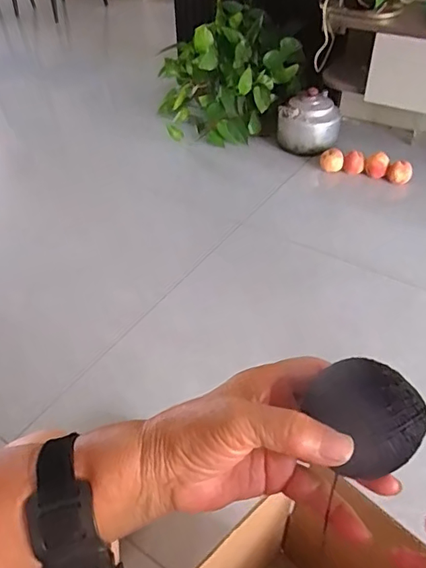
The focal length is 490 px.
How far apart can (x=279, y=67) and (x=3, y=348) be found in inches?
48.83

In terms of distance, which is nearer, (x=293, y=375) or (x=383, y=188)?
(x=293, y=375)

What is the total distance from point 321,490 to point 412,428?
2.93 inches

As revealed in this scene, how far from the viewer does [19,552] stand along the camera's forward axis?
260 millimetres

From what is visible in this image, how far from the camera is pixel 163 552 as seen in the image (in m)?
0.746

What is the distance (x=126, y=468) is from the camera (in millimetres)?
275

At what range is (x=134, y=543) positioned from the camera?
0.753 m

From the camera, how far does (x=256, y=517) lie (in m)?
0.519

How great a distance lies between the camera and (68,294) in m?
1.501

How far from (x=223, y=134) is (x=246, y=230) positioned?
0.519 metres

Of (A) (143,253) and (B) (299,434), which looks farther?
(A) (143,253)

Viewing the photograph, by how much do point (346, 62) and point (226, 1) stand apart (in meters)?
0.481

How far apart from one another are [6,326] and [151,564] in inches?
37.20

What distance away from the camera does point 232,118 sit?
165.0cm

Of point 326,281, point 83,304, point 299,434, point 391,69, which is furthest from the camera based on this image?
point 83,304

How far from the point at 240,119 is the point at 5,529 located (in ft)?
5.136

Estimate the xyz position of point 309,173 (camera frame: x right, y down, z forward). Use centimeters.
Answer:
(30.5, -34.8, 154.4)

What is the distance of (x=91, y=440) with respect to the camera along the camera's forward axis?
29.6 cm

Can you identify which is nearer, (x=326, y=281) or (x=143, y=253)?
(x=326, y=281)

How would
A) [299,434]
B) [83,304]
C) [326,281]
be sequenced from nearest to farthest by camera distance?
[299,434] → [326,281] → [83,304]

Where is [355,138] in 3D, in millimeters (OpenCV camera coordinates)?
(506, -516, 1743)

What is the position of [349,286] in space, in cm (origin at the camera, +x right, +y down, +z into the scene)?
(33.4, 0.5, 120.2)

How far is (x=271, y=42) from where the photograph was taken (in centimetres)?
166.0
